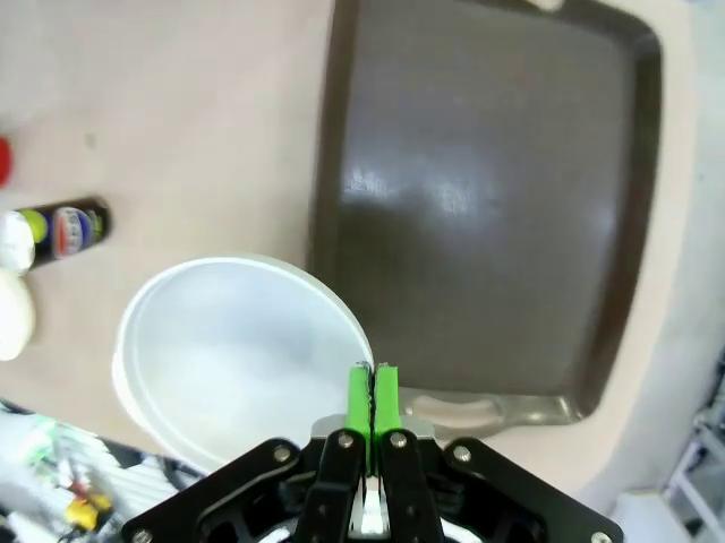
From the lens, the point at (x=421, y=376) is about 369 mm away.
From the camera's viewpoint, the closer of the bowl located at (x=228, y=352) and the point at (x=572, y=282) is the bowl located at (x=228, y=352).
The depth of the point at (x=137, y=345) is 171 mm.
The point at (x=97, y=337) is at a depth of 377 mm.
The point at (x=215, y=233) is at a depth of 341 mm.
